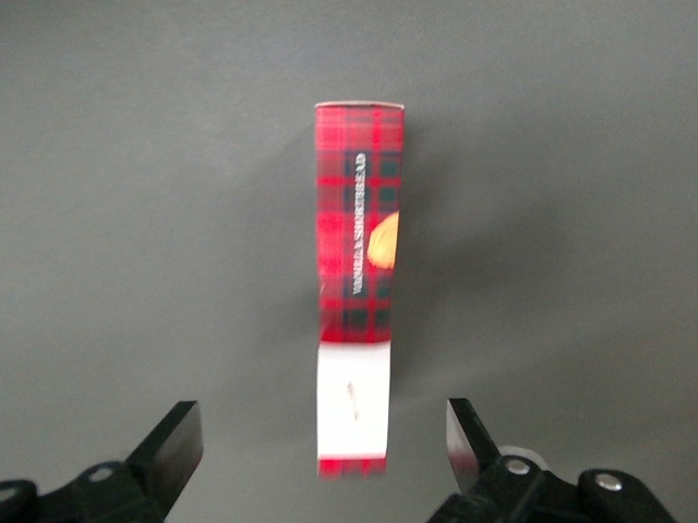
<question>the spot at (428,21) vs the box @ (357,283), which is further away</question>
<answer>spot at (428,21)</answer>
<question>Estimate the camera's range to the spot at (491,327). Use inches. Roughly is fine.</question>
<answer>13</answer>
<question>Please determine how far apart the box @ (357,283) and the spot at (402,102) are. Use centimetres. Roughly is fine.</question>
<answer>14</answer>
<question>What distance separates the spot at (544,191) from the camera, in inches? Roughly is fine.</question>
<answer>12</answer>
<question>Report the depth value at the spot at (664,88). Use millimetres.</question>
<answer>278</answer>
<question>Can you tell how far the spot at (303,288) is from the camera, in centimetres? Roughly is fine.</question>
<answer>31</answer>
